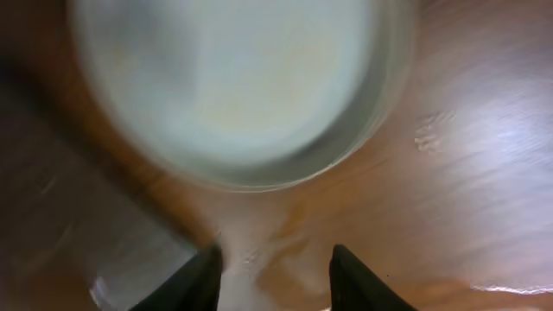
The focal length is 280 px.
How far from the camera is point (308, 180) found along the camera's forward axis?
0.756ft

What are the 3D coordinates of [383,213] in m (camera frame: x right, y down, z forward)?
(0.092, 0.050, 0.235)

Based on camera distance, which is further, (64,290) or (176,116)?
(64,290)

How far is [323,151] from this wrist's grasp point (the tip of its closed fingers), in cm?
13.3

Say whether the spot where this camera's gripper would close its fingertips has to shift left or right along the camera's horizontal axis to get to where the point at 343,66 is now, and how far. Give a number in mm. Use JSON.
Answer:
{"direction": "right", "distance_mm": 46}

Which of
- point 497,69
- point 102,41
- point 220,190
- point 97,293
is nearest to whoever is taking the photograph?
point 497,69

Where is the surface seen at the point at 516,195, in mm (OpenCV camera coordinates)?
(185, 32, 212)

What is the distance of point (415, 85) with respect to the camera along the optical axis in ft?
0.61

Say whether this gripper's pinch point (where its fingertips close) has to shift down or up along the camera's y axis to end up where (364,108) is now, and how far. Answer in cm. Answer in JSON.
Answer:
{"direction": "up", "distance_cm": 6.7}

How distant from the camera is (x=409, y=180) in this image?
0.716 feet

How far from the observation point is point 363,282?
0.07m

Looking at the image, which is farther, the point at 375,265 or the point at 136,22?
the point at 375,265

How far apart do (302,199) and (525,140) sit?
165 mm

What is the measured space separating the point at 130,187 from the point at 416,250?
266mm

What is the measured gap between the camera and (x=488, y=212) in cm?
22.1

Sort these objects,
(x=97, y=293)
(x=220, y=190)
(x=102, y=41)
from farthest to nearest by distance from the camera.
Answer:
(x=97, y=293) → (x=220, y=190) → (x=102, y=41)

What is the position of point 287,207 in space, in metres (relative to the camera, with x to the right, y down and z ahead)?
(0.012, 0.047, 0.245)

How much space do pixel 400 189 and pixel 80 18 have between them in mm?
270

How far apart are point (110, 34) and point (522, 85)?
27.9cm

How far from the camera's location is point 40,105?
23.2 centimetres

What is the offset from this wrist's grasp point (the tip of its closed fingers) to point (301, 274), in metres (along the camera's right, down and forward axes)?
(0.028, 0.085, 0.185)

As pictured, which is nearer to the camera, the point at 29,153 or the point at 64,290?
the point at 29,153

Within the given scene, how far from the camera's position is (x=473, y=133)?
19.5cm

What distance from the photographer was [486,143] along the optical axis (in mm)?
197

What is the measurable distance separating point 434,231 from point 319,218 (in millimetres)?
97

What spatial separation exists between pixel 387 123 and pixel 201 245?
207 mm

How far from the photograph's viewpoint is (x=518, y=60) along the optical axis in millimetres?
173
